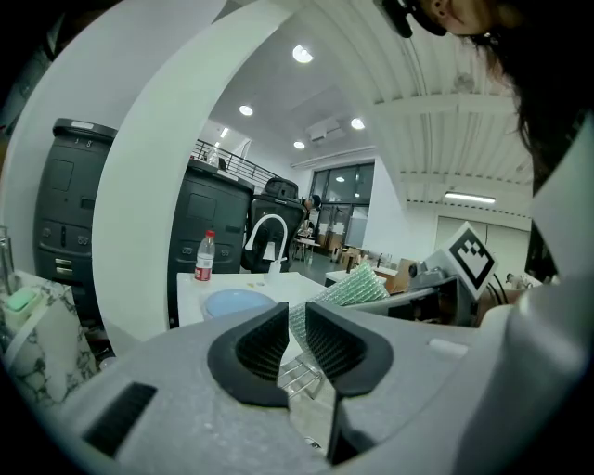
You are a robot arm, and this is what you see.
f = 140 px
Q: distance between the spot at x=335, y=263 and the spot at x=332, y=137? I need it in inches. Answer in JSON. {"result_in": 201.7}
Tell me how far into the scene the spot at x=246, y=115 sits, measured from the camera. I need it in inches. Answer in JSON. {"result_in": 165.8}
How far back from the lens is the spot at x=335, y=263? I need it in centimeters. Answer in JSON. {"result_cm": 492.6}
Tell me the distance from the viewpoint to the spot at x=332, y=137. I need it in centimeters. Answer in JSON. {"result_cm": 506.7}
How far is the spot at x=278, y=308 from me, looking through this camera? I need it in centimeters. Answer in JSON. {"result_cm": 9.5}
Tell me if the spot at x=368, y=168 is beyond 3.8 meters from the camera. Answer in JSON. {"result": true}
